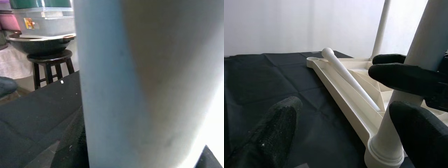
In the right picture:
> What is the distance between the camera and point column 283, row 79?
Roughly 400 mm.
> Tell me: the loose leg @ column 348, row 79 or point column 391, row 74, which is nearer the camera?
Point column 391, row 74.
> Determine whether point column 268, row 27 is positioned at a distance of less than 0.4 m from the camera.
No.
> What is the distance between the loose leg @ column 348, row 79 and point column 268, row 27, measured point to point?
Roughly 410 mm.
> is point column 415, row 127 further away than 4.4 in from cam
No.
